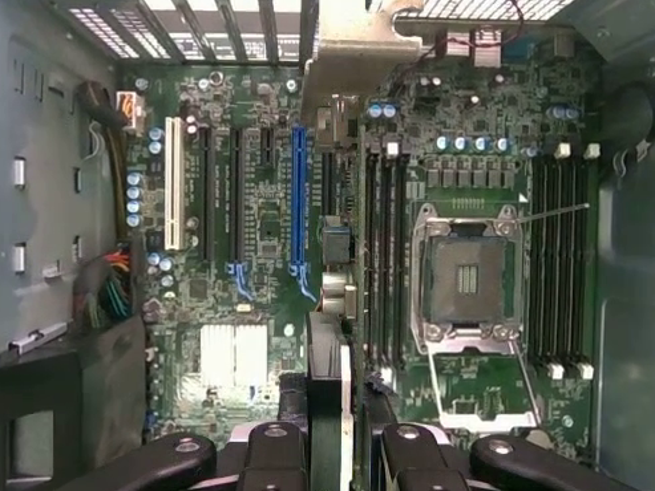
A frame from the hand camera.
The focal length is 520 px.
I want to know how far pixel (57, 80) is from the camera. Measure in inches. Round it. ~10 inches.
Say the depth of pixel (492, 289). Measure in inches. Round it. ~14 inches.
Measure the straight-line distance from pixel (57, 80) to pixel (540, 386). Measure in inches. Round it. ~14 inches.
Estimate the distance between the camera and pixel (266, 112). Measure in inches. Round it. ~14 inches.
Can you tell how far pixel (540, 386) is from the camera (inches)? Round it. ~15 inches.
Range to pixel (118, 68) (inches)? Round it. ~13 inches.
I'd like the distance from the camera to pixel (526, 433). Measure in inches. Round it. ~14 inches.
